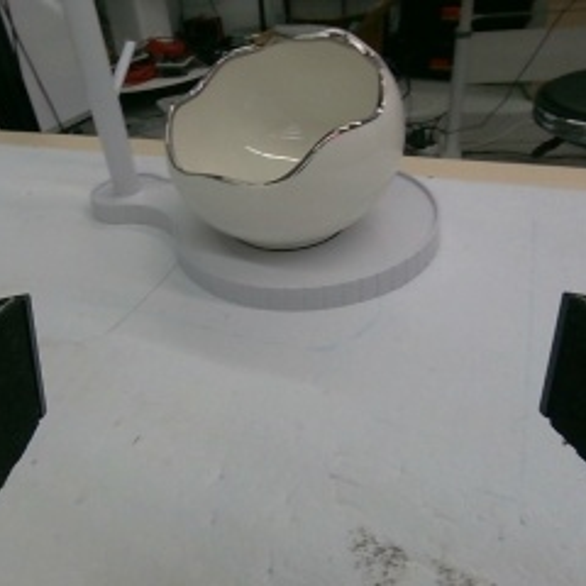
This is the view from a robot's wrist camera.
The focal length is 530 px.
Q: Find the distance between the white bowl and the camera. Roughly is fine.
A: 34 cm.
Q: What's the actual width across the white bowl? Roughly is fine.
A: 12 cm.
